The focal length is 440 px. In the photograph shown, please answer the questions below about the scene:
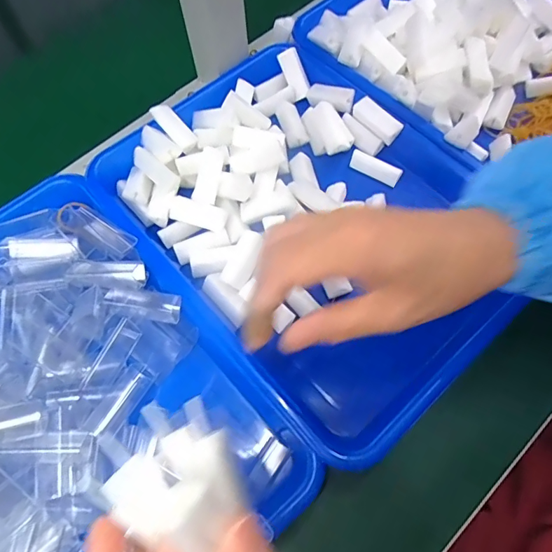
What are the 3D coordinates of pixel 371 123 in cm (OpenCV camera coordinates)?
(8.6, -13.7, 39.2)

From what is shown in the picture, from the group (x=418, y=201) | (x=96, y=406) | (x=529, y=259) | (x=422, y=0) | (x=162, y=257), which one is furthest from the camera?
(x=422, y=0)

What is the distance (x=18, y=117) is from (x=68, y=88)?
9.6 centimetres

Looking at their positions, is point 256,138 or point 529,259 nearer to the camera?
point 529,259

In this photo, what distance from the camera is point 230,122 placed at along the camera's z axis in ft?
1.27

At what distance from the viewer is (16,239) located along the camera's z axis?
35.4 centimetres

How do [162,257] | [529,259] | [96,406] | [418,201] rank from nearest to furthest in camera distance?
[529,259] → [96,406] → [162,257] → [418,201]

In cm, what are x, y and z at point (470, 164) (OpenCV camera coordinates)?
(16.5, -9.5, 37.2)

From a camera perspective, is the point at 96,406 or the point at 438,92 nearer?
the point at 96,406

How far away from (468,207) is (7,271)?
33.5 centimetres

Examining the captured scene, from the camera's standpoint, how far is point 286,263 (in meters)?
0.21

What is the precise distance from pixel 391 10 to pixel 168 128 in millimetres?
269

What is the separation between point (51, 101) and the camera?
0.67 m

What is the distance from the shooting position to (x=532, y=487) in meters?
0.34

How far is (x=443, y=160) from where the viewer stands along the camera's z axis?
376mm

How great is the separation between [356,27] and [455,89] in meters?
0.12

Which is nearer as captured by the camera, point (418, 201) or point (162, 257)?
point (162, 257)

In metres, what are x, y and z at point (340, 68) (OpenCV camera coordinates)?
(0.062, -0.200, 0.420)

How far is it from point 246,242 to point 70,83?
1.562ft

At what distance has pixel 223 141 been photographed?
0.39 metres

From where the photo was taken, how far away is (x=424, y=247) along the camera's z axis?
8.18 inches

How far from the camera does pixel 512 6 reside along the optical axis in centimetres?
42.0

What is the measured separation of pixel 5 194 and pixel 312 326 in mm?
707
